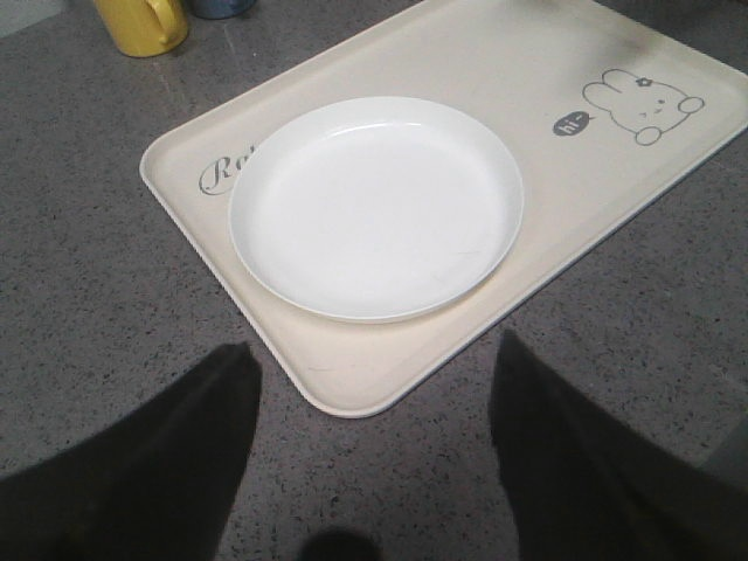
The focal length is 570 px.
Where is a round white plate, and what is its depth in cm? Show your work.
Location: (378, 207)
Edges: (229, 209), (521, 209)
Apparent size = 521 − 229 = 292 px
True size ≈ 18.3 cm
Depth = focal length × true size / apparent size = 570 × 18.3 / 292 = 35.7 cm
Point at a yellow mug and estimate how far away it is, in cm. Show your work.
Location: (146, 28)
Edges: (108, 28), (187, 28)
Apparent size = 187 − 108 = 79 px
True size ≈ 6.5 cm
Depth = focal length × true size / apparent size = 570 × 6.5 / 79 = 46.9 cm
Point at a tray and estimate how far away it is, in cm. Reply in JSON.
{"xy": [605, 110], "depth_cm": 41.6}
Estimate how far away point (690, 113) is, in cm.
40.6
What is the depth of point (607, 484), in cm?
7.5
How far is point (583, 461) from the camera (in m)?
0.081
